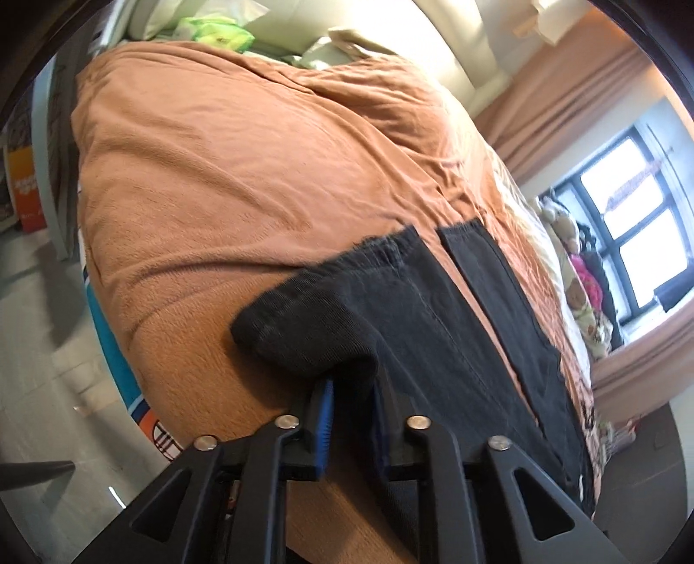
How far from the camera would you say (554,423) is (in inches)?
12.38

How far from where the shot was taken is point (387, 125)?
39.6cm

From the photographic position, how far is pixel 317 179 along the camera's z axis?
0.711 feet

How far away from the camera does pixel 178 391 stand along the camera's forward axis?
87 millimetres

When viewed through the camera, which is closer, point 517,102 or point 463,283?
point 463,283

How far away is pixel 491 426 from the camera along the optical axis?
0.624ft

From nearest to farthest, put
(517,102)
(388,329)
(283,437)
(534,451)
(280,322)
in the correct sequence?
(283,437) → (280,322) → (388,329) → (534,451) → (517,102)

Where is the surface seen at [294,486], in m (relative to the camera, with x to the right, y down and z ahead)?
(-0.024, 0.081, 0.093)

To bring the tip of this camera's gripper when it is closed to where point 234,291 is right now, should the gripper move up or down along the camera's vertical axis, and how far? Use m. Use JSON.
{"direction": "up", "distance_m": 0.038}

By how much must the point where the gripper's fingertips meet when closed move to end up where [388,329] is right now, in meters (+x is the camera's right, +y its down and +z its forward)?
(0.026, -0.015, 0.040)

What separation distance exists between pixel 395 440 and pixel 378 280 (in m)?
0.126

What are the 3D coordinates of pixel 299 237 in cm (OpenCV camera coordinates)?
(-3.1, -3.9, 16.4)

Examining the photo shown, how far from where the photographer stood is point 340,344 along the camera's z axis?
106mm

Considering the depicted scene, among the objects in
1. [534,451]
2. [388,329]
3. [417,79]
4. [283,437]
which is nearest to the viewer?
[283,437]

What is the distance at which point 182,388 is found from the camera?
0.288 feet

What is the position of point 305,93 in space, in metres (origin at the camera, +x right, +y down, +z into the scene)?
(-0.070, -0.325, 0.330)

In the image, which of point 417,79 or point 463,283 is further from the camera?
point 417,79

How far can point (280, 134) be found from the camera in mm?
228

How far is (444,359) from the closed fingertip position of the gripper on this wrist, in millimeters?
97

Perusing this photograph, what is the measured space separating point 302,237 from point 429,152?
1.316ft

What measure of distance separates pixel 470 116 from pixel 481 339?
1.577 metres

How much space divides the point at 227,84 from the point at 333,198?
23.3 centimetres

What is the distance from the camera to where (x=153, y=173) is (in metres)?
0.111

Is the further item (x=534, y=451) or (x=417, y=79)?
(x=417, y=79)

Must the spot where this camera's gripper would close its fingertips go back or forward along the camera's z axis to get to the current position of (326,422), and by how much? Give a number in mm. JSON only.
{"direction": "back", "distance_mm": 50}

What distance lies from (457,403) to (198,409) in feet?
0.563
